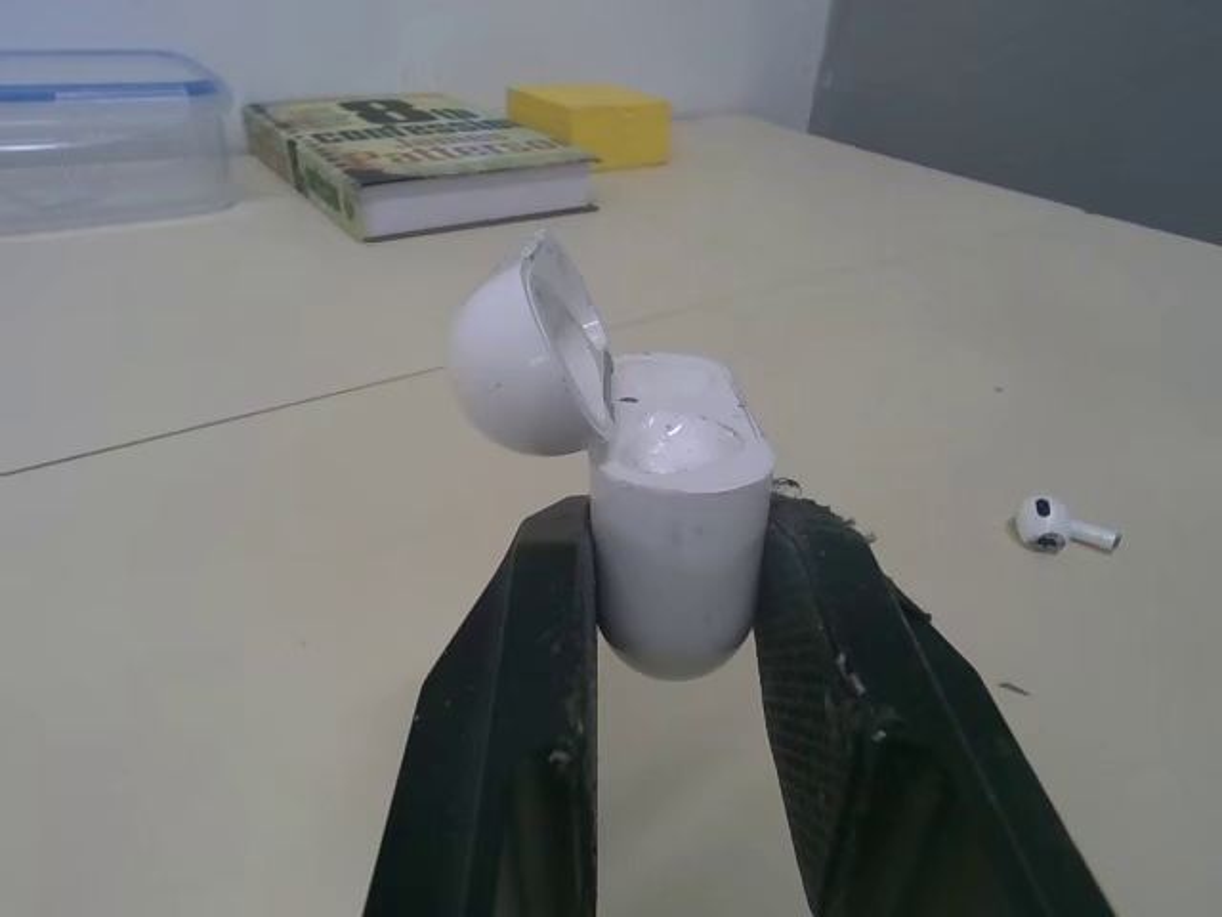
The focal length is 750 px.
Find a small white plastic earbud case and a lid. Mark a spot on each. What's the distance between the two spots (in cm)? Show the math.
Small white plastic earbud case: pixel (680, 457), depth ≈ 8.0 cm
Lid: pixel (527, 339), depth ≈ 7.3 cm
Gap across the image ≈ 1.9 cm
Depth gap = 8.0 - 7.3 = 0.7 cm
Total distance = √(gap across the image² + depth gap²) = √(1.9² + 0.7²) = 2.0 cm
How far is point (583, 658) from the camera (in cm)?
6.5
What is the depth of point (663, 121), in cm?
62.1
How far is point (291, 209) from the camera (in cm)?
48.0
